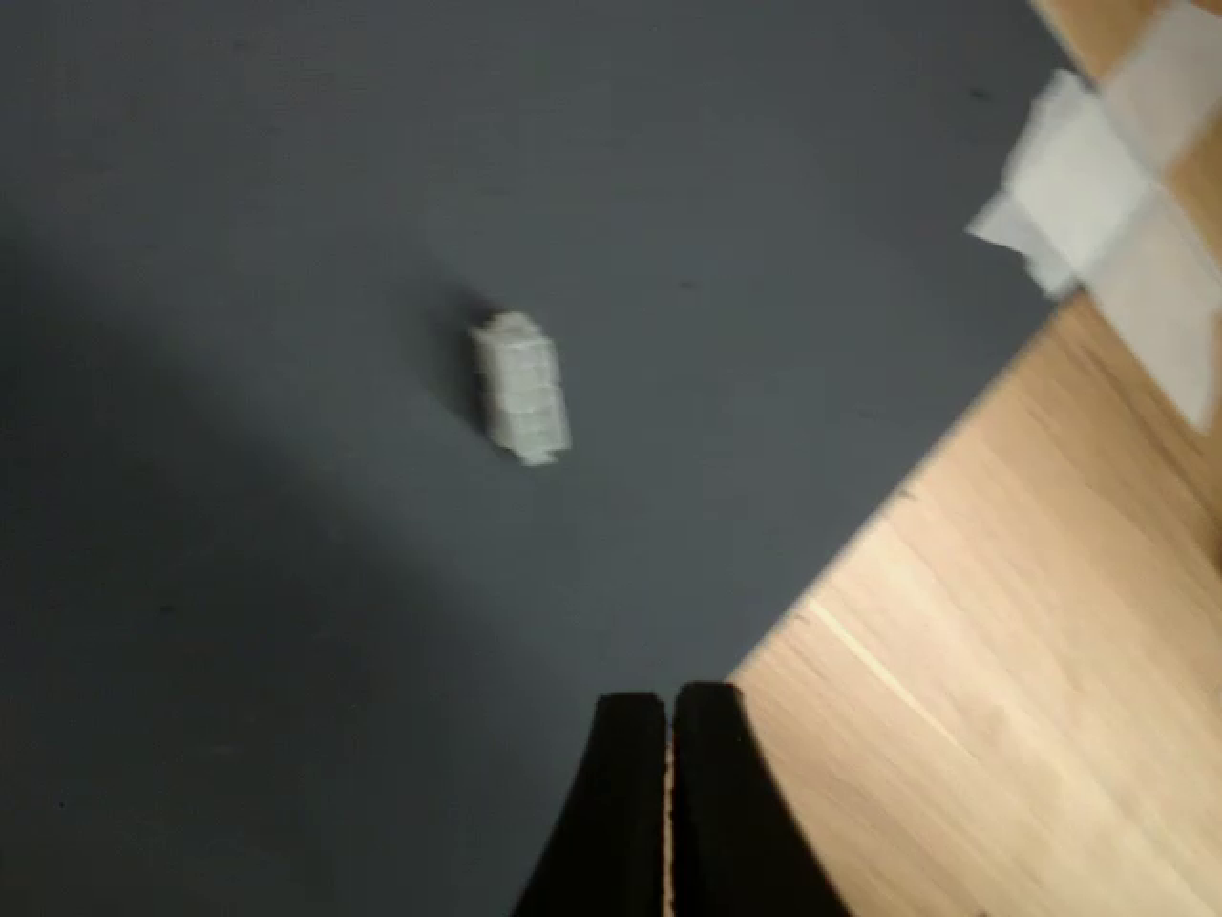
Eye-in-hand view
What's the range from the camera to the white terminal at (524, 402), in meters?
0.236 meters
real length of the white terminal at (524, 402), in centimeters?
3.2 centimeters
